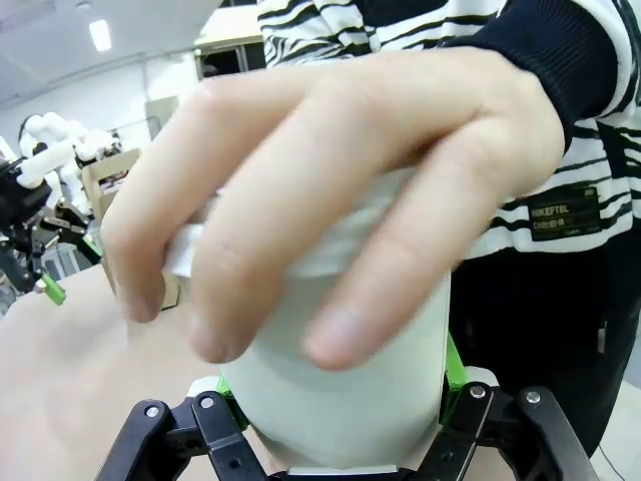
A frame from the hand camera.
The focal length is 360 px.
Can you tell how far the cup at pixel (346,406) is from the camera? No need to be exact.
Answer: 92 millimeters
If I'm looking through this camera, how far away is point (168,299)? No need to be exact.
Answer: 489 millimeters
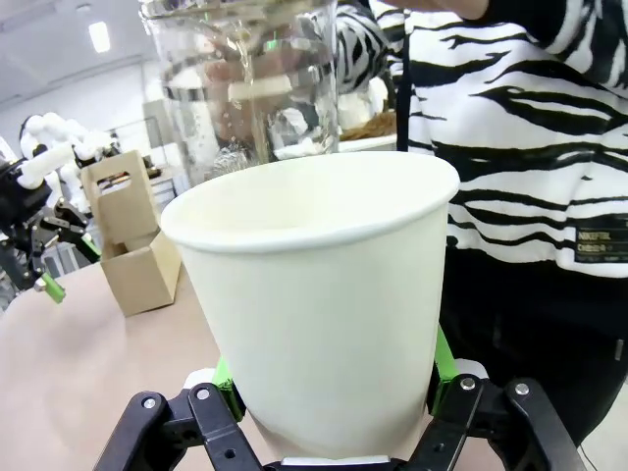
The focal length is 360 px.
Can you tell how far point (33,135) is from the camera? No need to be exact.
Answer: 1517 millimeters
If I'm looking through this camera, how far away is point (108,98)? No need to be exact.
Answer: 5223 millimeters
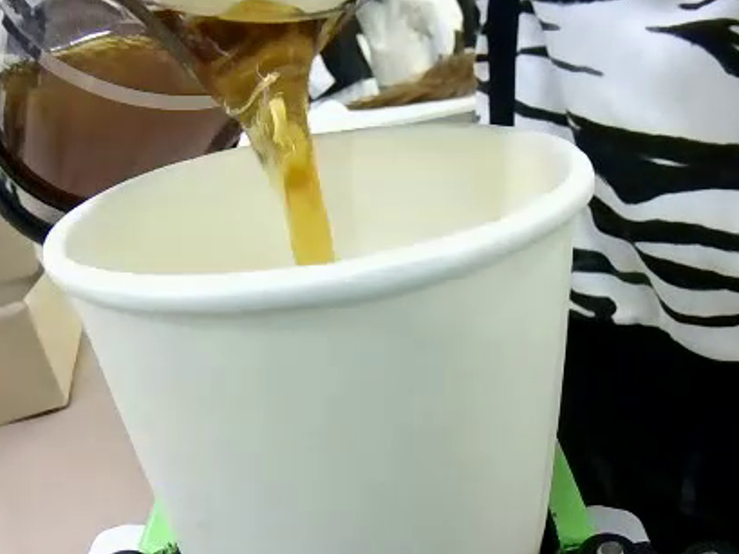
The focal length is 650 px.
Can you tell how far point (64,417) is from the camera? No need to be exact.
Answer: 461 millimeters
If I'm looking through this camera, how far away is point (26,497)? No need to be exact.
Answer: 368 millimeters
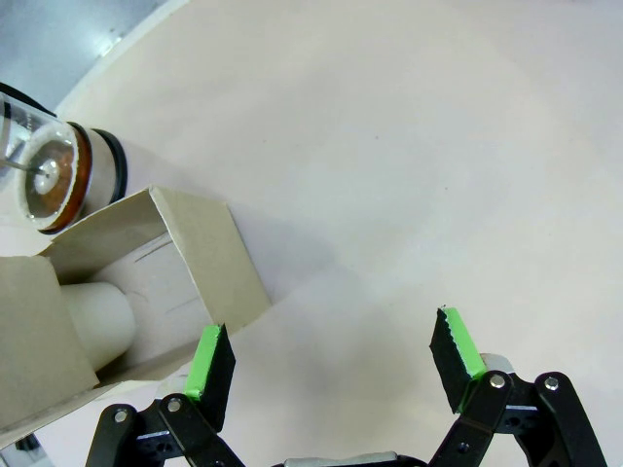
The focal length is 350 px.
Can you tell how far point (307,364) is from the camera? No need to be exact.
Answer: 239 millimeters
If I'm looking through this camera, how far away is point (195,445)? No need to be exact.
Answer: 76 millimeters
